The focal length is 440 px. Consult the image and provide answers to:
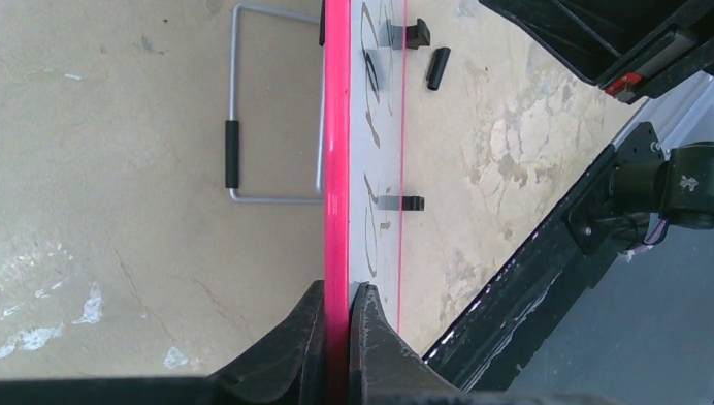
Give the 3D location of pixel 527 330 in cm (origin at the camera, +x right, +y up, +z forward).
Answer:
(20.0, -14.9, 50.7)

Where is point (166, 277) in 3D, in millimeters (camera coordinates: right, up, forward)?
(-143, -56, 334)

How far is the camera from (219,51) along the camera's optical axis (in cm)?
34.4

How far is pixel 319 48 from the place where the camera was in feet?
1.25

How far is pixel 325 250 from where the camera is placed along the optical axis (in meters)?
0.11

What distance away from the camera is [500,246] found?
489 millimetres

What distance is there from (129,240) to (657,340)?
710 millimetres

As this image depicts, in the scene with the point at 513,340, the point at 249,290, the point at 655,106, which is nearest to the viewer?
the point at 249,290

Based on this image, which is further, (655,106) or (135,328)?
(655,106)

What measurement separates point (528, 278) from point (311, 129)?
1.010 feet

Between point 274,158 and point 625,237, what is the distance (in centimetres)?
47.7

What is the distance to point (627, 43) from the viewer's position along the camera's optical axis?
0.21 m

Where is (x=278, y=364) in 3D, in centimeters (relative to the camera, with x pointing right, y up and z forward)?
(-1.4, -2.9, 8.0)

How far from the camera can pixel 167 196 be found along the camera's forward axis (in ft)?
1.09

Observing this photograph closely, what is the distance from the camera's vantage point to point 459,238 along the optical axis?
0.46m

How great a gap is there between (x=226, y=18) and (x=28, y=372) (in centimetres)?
28.8

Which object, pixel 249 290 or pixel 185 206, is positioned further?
pixel 249 290

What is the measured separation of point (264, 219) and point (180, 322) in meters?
0.10

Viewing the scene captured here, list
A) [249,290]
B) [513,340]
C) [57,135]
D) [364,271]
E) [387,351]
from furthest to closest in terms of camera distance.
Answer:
[513,340]
[249,290]
[57,135]
[364,271]
[387,351]

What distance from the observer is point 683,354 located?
67.1 cm

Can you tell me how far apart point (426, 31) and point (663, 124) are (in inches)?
16.76

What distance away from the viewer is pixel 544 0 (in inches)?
8.78

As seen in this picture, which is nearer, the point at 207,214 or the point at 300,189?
the point at 207,214
